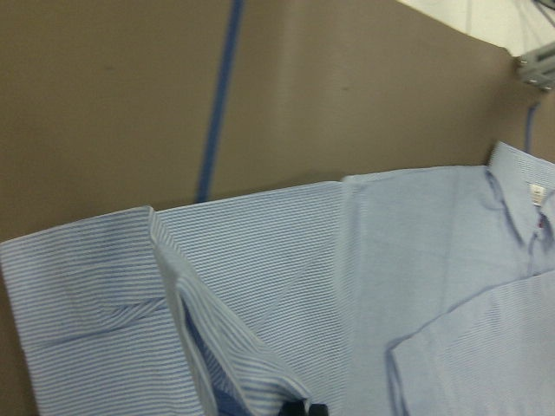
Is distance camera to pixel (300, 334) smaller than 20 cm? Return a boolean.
False
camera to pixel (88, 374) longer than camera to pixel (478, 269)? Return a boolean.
False
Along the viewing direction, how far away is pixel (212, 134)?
32.2 cm.
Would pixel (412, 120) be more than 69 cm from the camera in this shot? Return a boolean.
False
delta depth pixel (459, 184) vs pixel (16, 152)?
18.3 cm.
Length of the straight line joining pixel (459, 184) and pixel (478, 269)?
9.7 cm.
